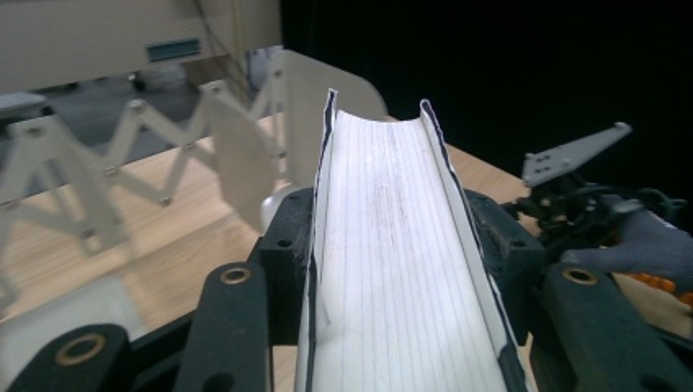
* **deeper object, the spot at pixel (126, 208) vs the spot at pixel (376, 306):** The spot at pixel (126, 208)
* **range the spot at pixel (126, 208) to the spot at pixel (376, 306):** 0.418 meters
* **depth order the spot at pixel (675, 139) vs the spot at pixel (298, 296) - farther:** The spot at pixel (675, 139)
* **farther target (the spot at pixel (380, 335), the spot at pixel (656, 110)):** The spot at pixel (656, 110)
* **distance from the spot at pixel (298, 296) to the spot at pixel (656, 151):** 0.994 meters
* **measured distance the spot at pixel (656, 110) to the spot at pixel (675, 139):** 0.075 meters
